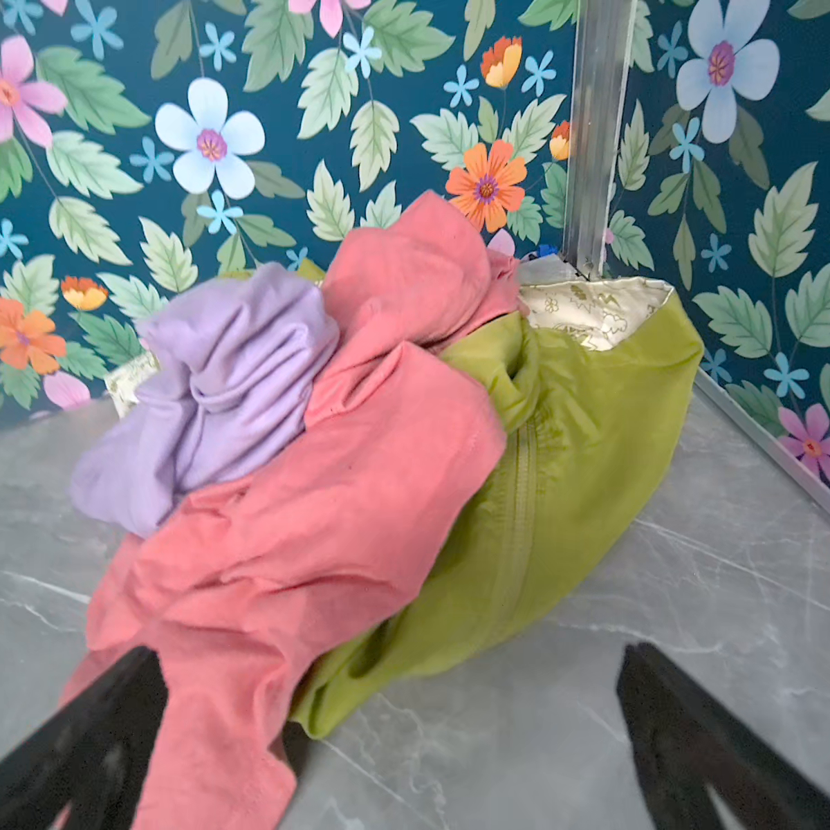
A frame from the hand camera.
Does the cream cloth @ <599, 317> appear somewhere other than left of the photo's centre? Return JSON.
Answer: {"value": "yes"}
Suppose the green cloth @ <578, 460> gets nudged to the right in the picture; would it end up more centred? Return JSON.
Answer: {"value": "no"}
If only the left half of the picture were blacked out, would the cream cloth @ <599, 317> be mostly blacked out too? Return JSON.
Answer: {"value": "no"}
